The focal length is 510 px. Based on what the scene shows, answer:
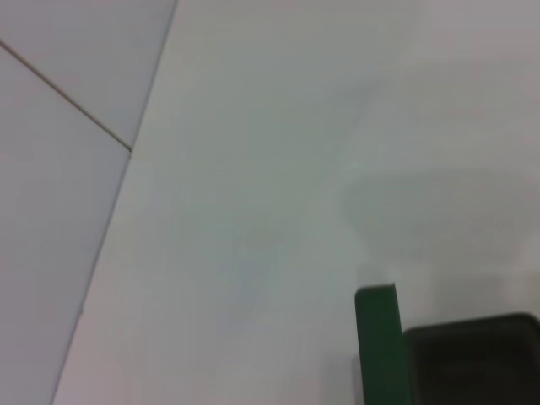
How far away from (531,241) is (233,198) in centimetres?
19.9

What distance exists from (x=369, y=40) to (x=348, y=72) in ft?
0.103

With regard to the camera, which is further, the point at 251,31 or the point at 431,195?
the point at 251,31

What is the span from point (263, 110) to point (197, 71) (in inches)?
3.94

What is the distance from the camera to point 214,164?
411 millimetres

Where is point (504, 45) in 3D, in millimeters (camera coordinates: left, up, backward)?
(-158, 105, -342)

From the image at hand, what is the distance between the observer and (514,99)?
322 mm

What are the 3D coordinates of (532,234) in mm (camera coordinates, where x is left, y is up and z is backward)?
(-151, -17, -293)

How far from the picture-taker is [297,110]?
1.302ft

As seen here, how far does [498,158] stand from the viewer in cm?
31.2

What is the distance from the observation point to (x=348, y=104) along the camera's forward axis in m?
0.377

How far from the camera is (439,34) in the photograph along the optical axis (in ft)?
1.213

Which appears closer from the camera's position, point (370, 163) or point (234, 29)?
point (370, 163)

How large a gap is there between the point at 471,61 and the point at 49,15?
1.001 ft

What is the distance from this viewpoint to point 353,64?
1.288 ft

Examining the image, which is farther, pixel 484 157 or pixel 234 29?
pixel 234 29

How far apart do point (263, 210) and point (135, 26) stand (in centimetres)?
22.7

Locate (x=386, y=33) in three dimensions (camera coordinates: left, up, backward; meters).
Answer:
(-0.092, 0.130, -0.392)

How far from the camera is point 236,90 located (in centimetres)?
44.0

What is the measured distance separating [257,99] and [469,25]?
16.5 centimetres

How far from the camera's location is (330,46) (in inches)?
16.23
